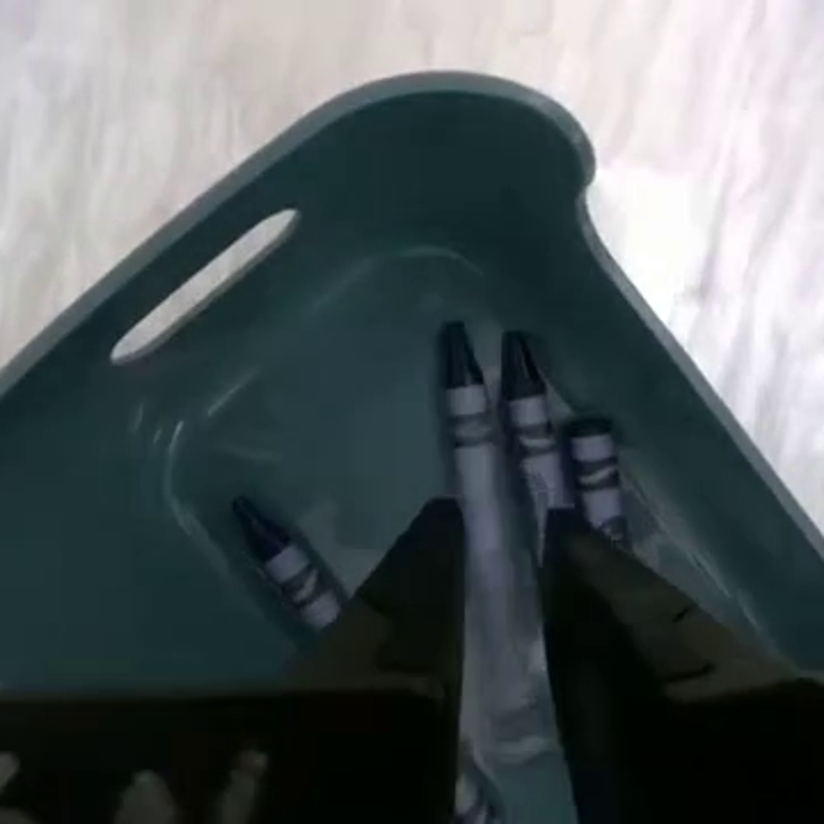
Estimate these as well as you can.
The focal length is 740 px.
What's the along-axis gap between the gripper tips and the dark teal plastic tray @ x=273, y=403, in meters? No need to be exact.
0.04 m.
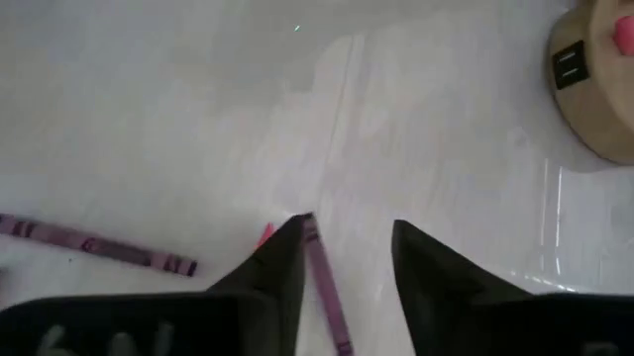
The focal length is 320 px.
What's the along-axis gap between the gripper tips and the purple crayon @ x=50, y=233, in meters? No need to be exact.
0.03 m.
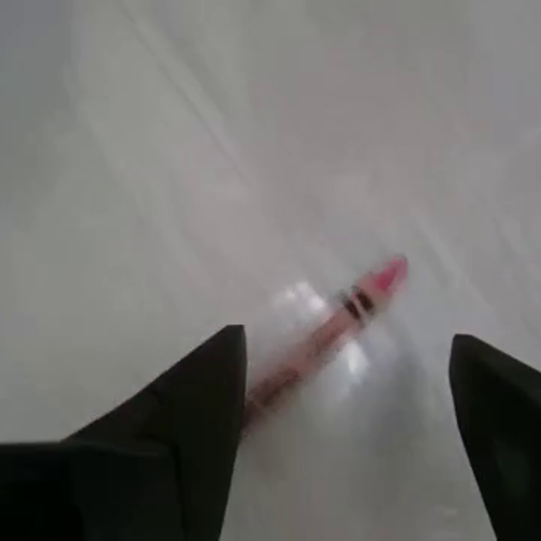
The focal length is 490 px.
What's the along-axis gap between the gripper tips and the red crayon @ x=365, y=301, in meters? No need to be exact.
0.03 m.
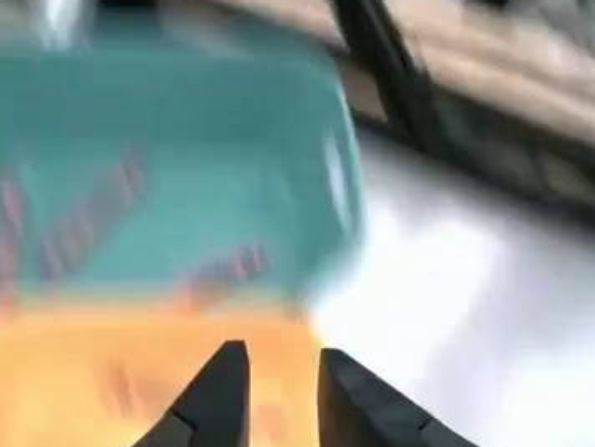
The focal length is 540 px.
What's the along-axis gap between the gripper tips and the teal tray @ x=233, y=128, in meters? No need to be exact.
0.23 m.
